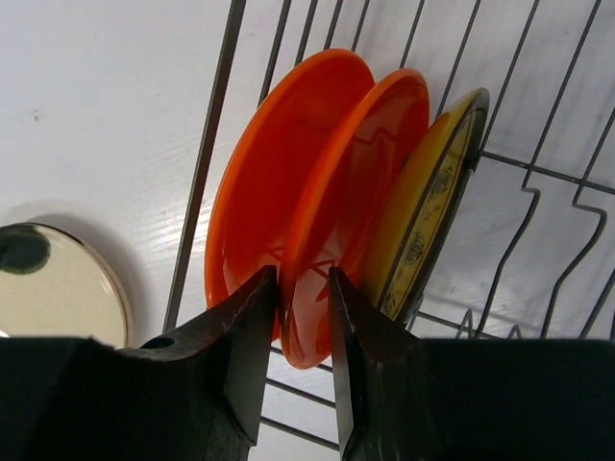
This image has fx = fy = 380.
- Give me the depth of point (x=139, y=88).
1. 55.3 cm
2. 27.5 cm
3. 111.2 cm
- 2.
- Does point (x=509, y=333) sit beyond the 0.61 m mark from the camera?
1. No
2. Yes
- 1.
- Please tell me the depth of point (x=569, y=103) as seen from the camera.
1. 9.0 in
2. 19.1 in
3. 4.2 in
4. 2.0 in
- 1.
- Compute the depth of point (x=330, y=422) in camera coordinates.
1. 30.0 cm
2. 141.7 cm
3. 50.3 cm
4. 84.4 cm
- 1.
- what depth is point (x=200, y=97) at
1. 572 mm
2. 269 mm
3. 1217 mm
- 2.
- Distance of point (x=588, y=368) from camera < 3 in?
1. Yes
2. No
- 1.
